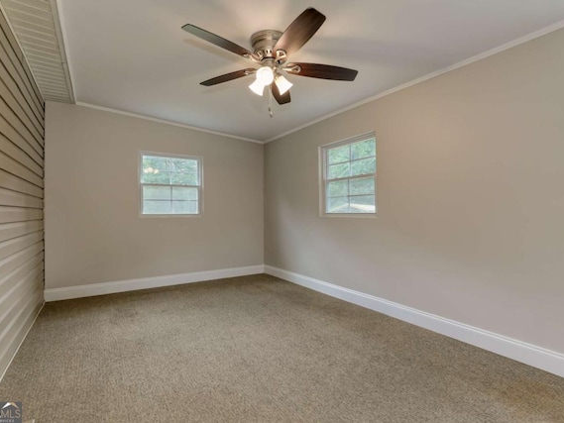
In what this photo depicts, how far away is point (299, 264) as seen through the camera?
4.73 m

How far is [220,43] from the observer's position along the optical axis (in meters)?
1.95

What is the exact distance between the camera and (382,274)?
346cm

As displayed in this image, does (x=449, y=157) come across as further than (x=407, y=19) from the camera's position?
Yes

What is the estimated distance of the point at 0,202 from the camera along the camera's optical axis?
2089 mm

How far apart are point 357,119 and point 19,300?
3.98m

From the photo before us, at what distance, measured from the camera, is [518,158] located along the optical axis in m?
2.41

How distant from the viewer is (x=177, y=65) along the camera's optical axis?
2.81 m

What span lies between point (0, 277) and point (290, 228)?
358cm

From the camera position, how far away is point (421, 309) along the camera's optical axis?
3.08 meters

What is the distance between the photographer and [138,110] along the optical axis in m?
4.11

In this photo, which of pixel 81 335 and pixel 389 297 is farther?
pixel 389 297

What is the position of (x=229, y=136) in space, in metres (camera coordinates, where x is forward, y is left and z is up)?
(5.19, 0.93, 1.33)

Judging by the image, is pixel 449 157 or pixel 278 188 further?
pixel 278 188

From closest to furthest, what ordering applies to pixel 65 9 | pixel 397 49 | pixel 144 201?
pixel 65 9, pixel 397 49, pixel 144 201

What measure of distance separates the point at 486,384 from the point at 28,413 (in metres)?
2.92

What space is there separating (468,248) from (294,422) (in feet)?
6.94

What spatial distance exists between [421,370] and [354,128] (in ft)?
9.00

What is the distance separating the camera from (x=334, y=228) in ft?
13.4

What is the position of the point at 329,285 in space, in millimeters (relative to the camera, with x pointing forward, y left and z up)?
(4161, -664, -1044)

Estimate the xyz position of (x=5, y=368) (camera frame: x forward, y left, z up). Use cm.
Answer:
(211, 202, -114)

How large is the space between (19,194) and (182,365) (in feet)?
6.92

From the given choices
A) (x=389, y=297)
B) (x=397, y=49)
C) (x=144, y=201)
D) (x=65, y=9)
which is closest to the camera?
(x=65, y=9)
